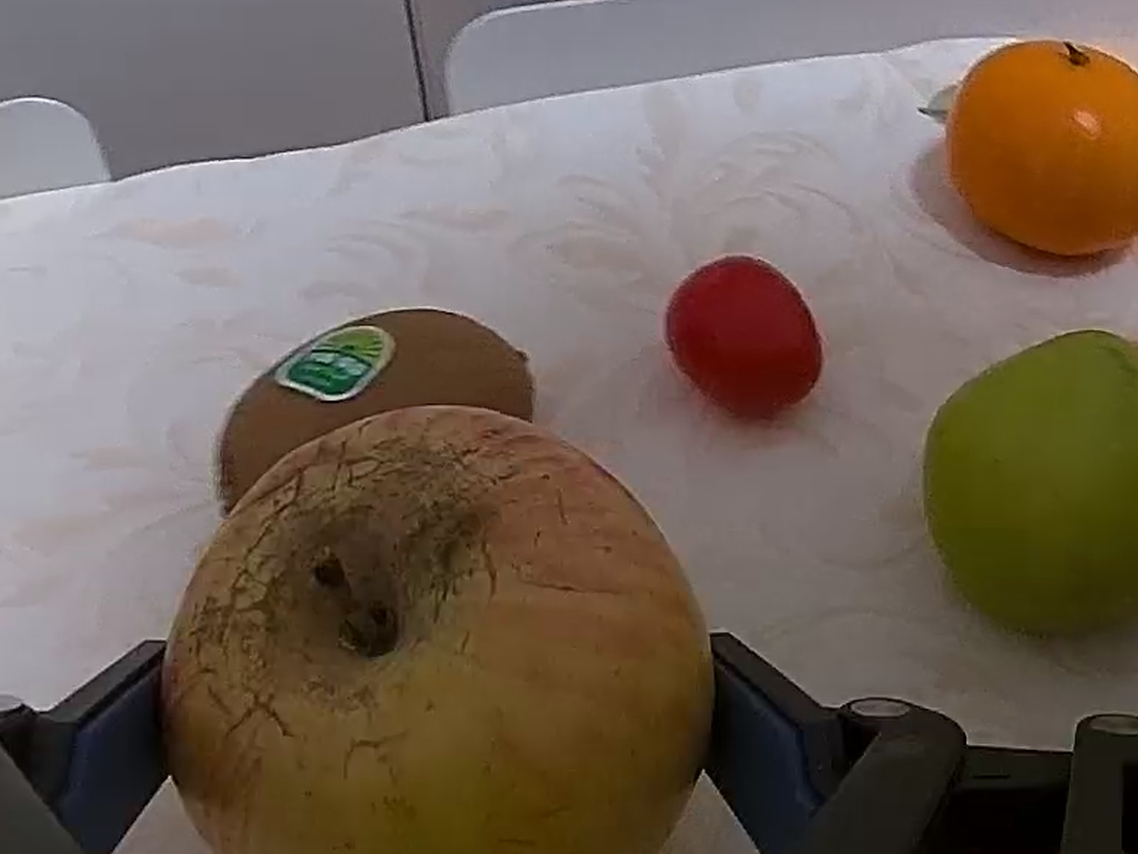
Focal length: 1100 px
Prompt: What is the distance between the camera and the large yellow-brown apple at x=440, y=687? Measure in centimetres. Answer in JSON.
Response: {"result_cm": 10.9}

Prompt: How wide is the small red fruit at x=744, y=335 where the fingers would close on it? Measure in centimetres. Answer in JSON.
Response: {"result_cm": 3.0}

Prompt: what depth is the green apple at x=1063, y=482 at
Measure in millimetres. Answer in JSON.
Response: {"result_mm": 152}

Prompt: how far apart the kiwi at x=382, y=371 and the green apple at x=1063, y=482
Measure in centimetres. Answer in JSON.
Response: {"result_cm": 11.7}

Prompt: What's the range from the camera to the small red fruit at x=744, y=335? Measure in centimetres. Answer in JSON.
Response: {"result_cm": 21.2}

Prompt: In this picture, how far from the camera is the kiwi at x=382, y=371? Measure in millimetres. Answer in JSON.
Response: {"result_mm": 193}

